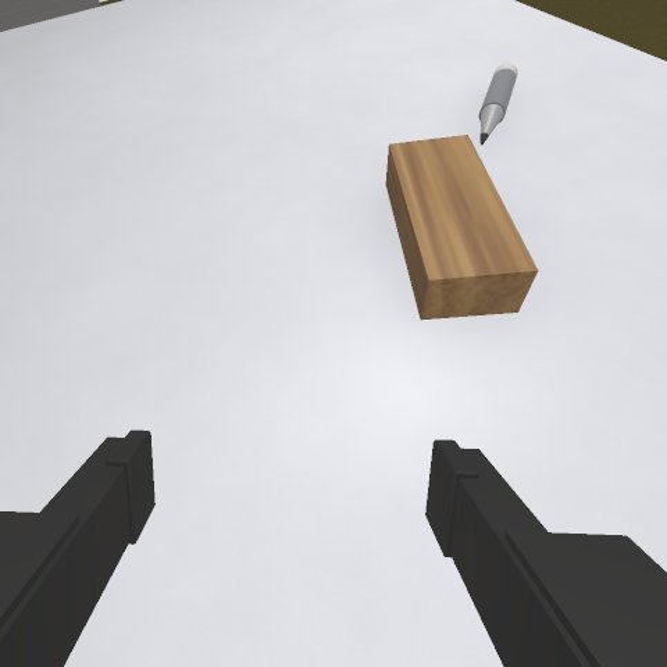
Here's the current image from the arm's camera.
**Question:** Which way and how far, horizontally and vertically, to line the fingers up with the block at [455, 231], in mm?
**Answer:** 65 mm right, then 57 mm up

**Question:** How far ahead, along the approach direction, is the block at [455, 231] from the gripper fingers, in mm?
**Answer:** ~88 mm

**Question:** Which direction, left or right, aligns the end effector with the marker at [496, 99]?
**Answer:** right

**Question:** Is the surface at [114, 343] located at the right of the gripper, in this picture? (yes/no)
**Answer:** no

